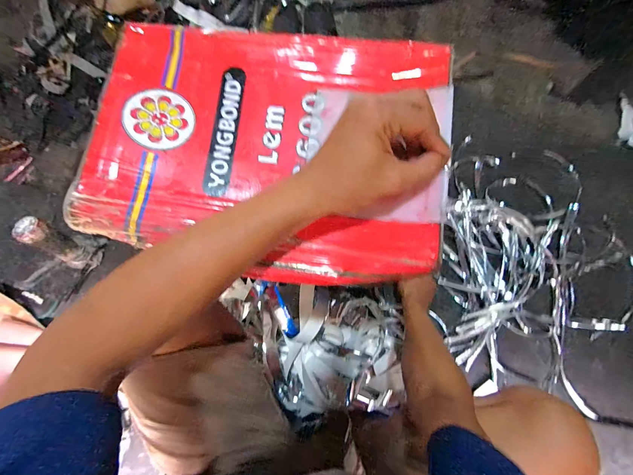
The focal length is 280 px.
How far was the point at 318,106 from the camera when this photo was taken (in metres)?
0.30

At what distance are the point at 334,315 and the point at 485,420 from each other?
29.3 cm

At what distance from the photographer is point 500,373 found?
626 millimetres

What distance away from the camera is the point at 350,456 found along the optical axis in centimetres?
44.1

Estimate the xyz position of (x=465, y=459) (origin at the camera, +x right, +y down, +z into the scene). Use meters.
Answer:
(0.140, 0.208, 0.267)

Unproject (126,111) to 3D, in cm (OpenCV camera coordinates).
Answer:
(-19.0, -12.6, 28.5)

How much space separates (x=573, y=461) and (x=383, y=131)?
42.4cm

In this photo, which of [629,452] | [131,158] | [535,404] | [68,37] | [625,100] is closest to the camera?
[131,158]

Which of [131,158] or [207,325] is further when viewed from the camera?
[207,325]

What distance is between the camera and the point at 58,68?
33.82 inches

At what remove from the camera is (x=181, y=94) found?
303 mm

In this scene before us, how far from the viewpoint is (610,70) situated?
79.5 centimetres

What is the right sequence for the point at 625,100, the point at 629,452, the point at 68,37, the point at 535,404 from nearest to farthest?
1. the point at 535,404
2. the point at 629,452
3. the point at 625,100
4. the point at 68,37

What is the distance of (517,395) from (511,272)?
35.7cm

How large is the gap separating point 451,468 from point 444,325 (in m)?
0.44

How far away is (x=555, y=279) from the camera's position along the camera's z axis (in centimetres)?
65.8

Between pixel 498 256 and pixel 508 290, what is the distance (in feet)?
0.26

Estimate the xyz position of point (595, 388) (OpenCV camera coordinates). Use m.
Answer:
(0.589, 0.319, 0.600)

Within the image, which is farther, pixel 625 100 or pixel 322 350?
pixel 625 100

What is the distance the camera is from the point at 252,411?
43.9 centimetres

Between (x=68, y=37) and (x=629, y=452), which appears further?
(x=68, y=37)

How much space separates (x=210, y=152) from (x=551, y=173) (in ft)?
2.61

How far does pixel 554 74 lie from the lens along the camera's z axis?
0.81 meters
